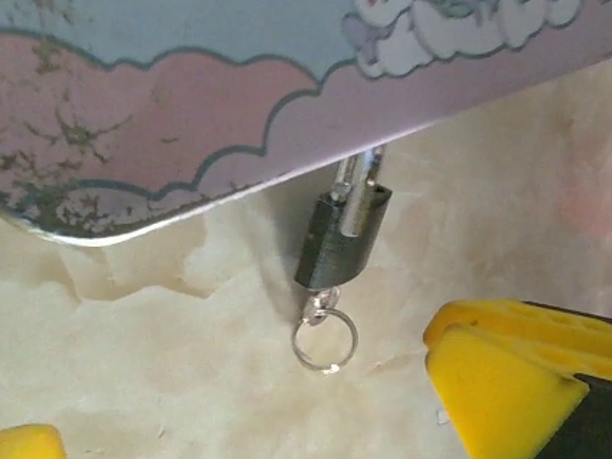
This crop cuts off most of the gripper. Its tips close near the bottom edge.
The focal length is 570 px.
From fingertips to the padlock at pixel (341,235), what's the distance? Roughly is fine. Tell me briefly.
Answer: Around 3 in to the padlock at pixel (341,235).
